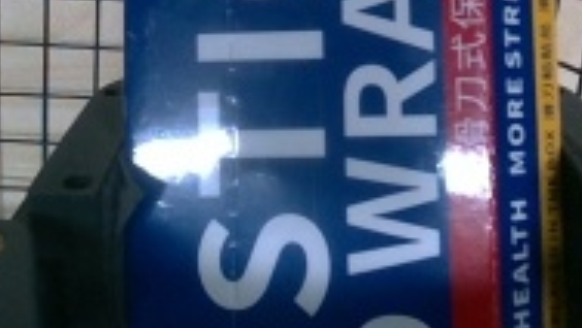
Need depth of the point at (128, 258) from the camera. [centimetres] 7.5
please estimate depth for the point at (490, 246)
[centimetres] 7.4
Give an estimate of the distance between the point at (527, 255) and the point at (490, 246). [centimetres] 0.5
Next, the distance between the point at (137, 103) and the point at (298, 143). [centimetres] 1.8
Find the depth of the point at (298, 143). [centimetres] 7.2
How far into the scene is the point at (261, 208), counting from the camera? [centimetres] 7.3
